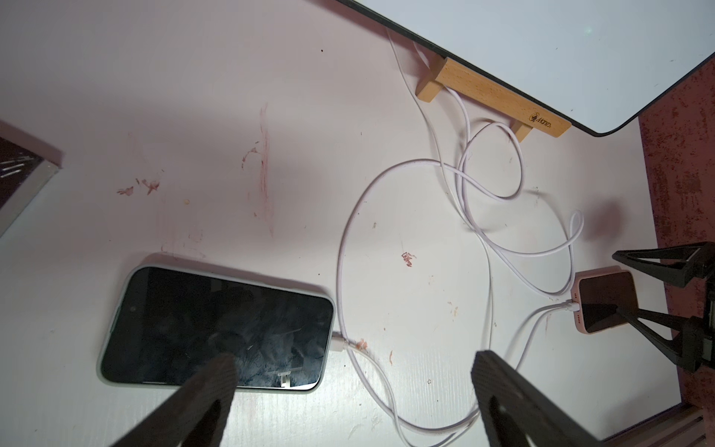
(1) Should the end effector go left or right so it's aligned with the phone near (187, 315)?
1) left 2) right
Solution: 1
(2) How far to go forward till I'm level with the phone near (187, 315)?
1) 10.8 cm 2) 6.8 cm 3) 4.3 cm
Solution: 2
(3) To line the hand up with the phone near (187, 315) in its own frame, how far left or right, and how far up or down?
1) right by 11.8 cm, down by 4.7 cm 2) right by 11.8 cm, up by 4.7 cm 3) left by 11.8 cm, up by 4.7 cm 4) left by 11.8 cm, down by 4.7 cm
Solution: 4
